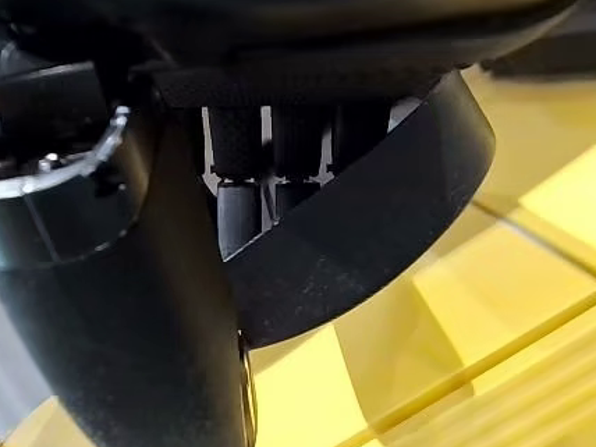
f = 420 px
Between point (75,291) and point (309,201), the one that lies farther from the camera is point (309,201).
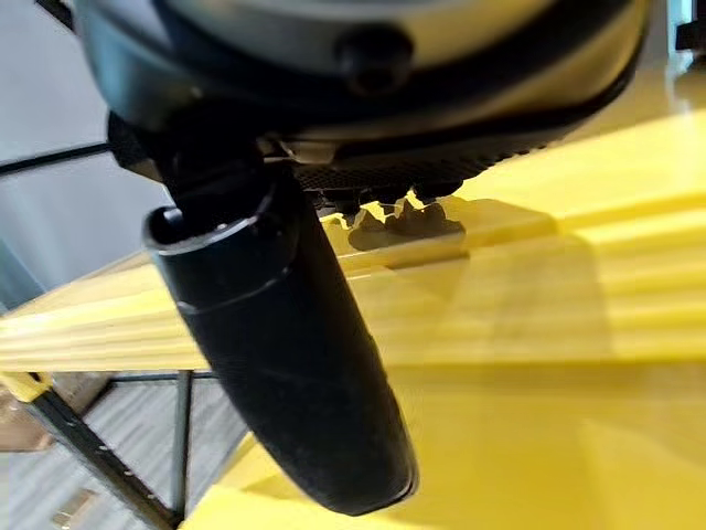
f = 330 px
Between point (67,487) and point (184,433), the one that lies farther from the camera is point (67,487).
